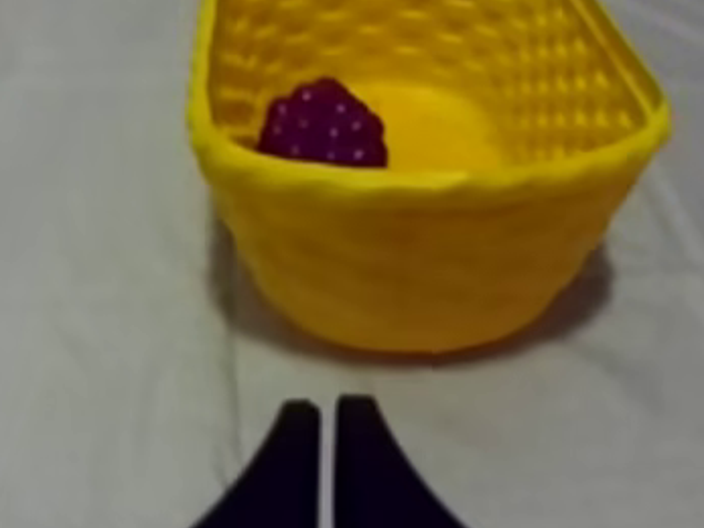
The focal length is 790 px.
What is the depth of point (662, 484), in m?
0.281
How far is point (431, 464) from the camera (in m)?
0.288
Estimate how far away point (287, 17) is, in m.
0.403
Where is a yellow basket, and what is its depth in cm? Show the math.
Position in the image: (435, 246)
Edge pixels: (187, 115), (654, 154)
Size in the image = √((654 - 187)² + (154 - 115)²) = 469 px
Physical size ≈ 15.7 cm
Distance = focal length · physical size / size in the image = 790 · 15.7 / 469 = 26.4 cm
